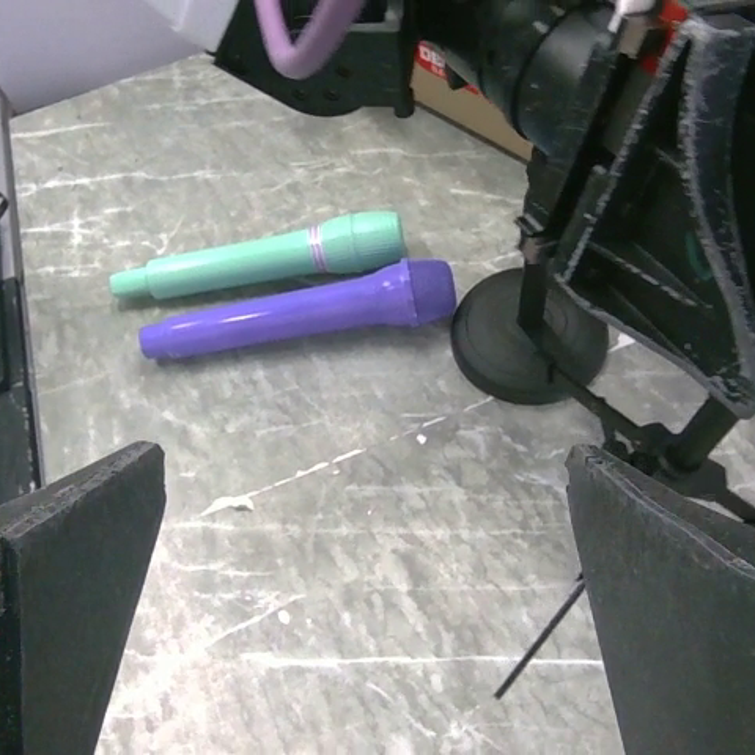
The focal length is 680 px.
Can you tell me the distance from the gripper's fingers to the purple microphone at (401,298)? 332 mm
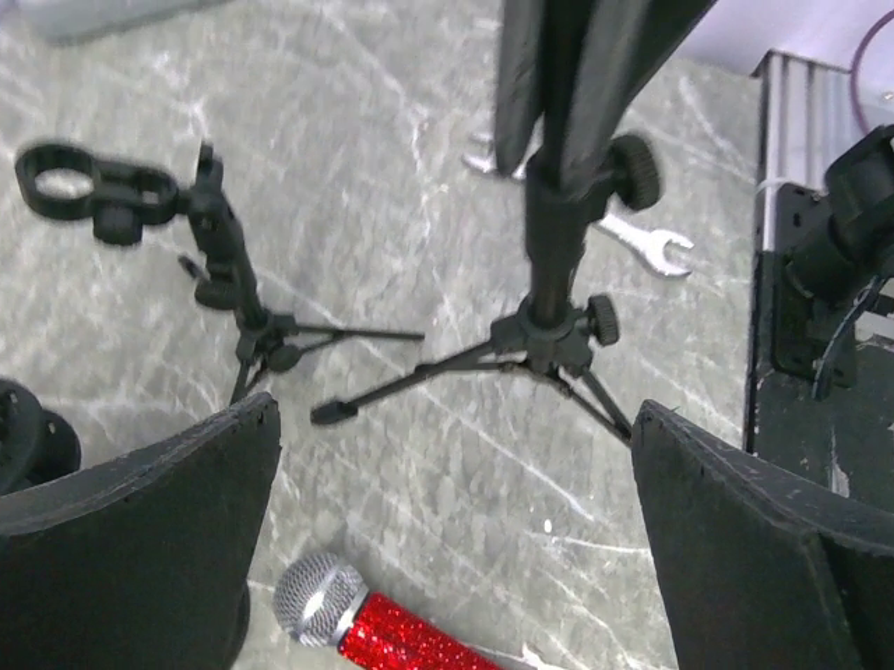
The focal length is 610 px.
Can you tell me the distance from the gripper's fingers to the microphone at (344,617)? 241 mm
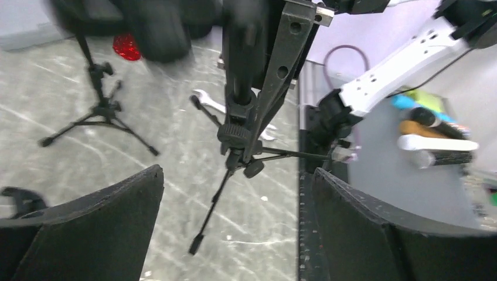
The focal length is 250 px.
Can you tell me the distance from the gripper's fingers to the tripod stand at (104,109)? 391 mm
